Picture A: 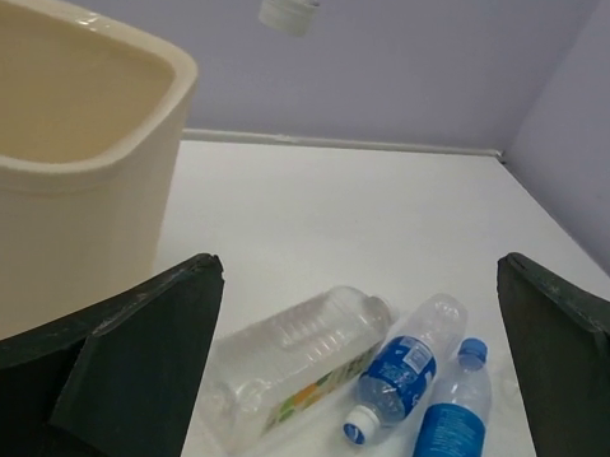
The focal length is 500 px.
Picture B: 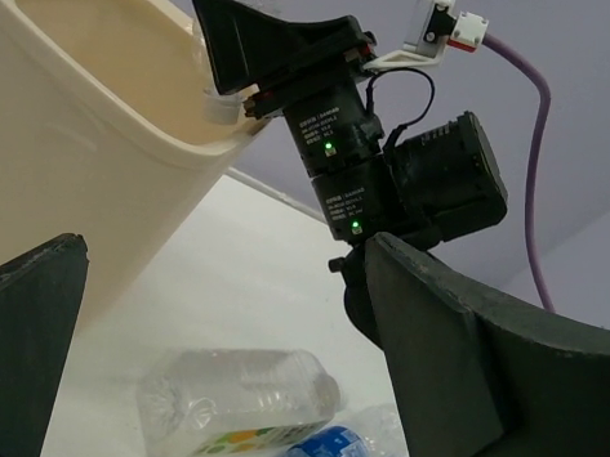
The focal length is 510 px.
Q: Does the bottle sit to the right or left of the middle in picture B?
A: Left.
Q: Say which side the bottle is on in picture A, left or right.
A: Right.
